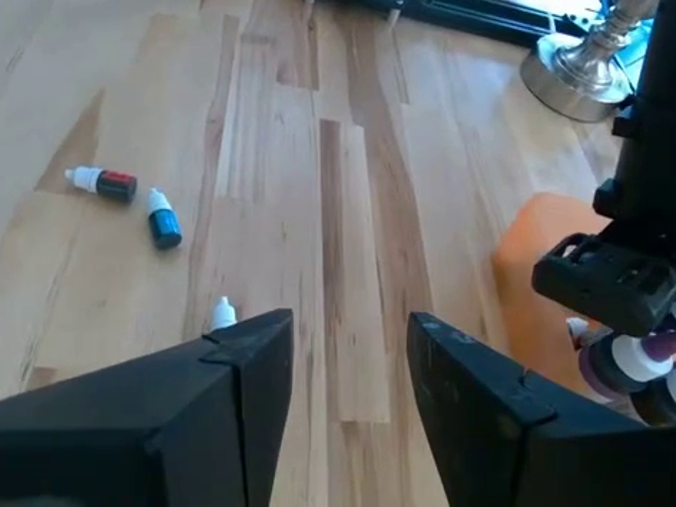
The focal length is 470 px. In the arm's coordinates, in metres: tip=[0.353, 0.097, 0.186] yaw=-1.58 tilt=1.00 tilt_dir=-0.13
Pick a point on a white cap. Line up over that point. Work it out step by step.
White cap: at (82, 176)
Where the gripper would land: (265, 481)
Gap right in the image: about -0.146 m
Gap up in the image: about 0.188 m
Image right, in the arm's axes = (cos(yaw), sin(yaw)) = (cos(-1.58), sin(-1.58)) = (-0.009, -1.000)
Image up, in the arm's axes = (-sin(yaw), cos(yaw)) = (1.000, -0.009)
Move = gap right * image right + gap up * image up = -0.146 * (-0.009, -1.000) + 0.188 * (1.000, -0.009) = (0.189, 0.144) m
Target = tip + move = (0.353, 0.097) + (0.189, 0.144) = (0.542, 0.241) m
Length of the move = sqrt(0.189^2 + 0.144^2) = 0.238 m
Lined up before moving (within 0.02 m)? 0.238 >= 0.02, so no
